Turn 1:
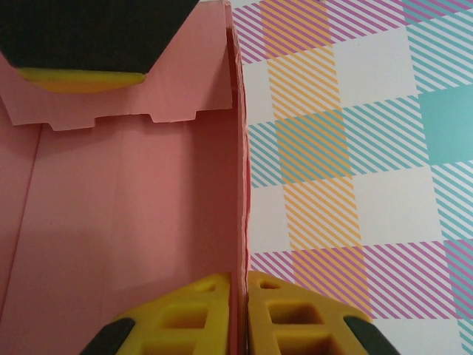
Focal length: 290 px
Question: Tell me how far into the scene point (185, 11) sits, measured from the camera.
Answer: About 8.2 cm.

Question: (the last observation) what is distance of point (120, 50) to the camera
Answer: About 8.4 cm.

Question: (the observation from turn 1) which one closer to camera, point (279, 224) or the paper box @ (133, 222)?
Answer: The paper box @ (133, 222).

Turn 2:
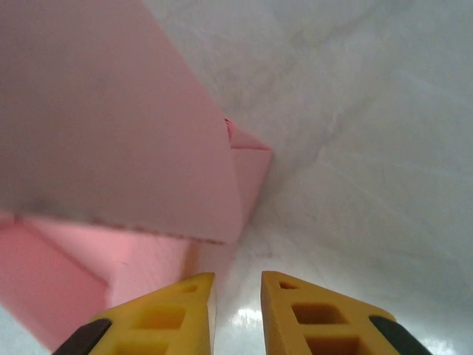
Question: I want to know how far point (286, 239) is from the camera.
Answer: About 11.4 cm.

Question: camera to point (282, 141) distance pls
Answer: About 11.2 cm.

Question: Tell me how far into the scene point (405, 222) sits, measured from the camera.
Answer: About 9.6 cm.

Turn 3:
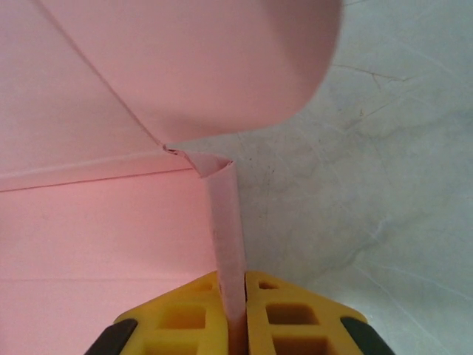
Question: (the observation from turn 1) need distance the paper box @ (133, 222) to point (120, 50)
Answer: About 6.5 cm.

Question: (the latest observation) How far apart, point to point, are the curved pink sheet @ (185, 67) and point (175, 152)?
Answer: About 3.0 cm.

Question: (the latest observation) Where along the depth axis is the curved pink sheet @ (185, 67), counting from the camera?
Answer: About 9.8 cm.

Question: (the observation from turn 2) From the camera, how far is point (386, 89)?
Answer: About 9.5 cm.

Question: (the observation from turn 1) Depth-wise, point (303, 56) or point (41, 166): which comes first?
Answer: Point (41, 166).

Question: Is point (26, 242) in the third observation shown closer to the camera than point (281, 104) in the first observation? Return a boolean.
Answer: True

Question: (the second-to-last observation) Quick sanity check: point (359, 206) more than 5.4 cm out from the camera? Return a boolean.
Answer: True

